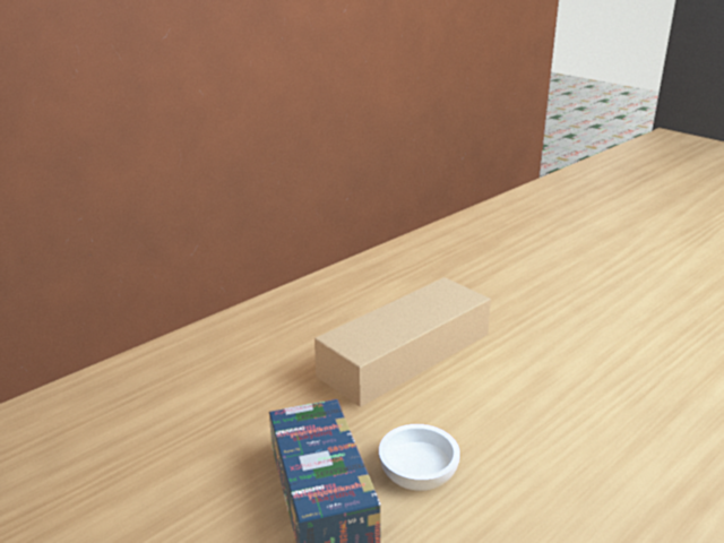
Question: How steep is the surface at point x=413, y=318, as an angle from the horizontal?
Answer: 0 degrees

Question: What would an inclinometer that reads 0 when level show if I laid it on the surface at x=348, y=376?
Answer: 90 degrees

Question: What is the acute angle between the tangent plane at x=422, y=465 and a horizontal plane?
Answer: 0 degrees

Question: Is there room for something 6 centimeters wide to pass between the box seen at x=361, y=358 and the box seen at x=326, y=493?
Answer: nope

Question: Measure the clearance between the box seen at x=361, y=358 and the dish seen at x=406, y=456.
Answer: 5 centimeters

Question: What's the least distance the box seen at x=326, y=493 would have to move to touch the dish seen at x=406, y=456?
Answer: 2 centimeters

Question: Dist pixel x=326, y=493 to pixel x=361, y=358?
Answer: 14 centimeters

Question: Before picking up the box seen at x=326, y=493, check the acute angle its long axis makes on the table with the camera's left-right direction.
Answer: 74 degrees

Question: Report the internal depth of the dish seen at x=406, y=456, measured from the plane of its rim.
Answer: 1 centimeter

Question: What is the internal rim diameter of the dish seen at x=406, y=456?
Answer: 5 centimeters

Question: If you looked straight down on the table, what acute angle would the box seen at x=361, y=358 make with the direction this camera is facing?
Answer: 49 degrees

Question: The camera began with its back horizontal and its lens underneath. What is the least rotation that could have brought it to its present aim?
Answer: 62 degrees

